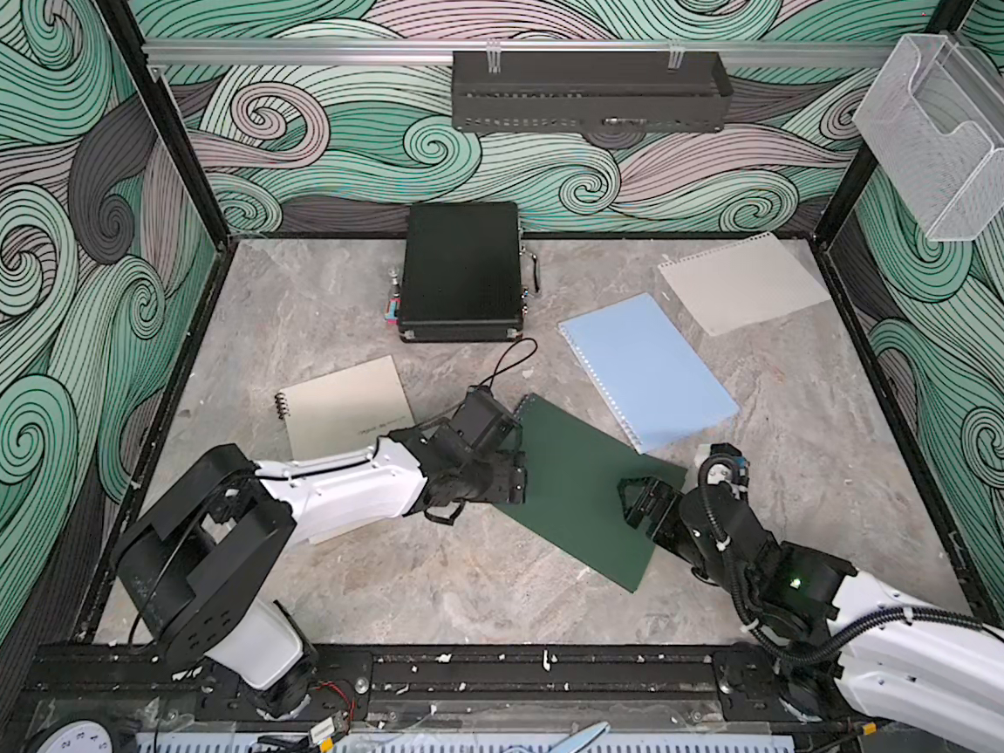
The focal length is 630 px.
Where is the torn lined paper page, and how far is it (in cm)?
(735, 285), 116.5 cm
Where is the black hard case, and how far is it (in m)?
(464, 261), 1.141 m
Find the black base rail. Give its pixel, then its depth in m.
(740, 672), 0.752 m
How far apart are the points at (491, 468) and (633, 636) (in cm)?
27.1
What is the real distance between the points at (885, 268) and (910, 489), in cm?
38.5
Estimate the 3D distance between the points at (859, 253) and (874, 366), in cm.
21.0
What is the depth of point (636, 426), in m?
0.96
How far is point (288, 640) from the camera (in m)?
0.62
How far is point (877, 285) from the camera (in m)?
1.12
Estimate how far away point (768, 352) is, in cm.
106.3
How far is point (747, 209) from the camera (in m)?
1.24
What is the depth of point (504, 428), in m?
0.71
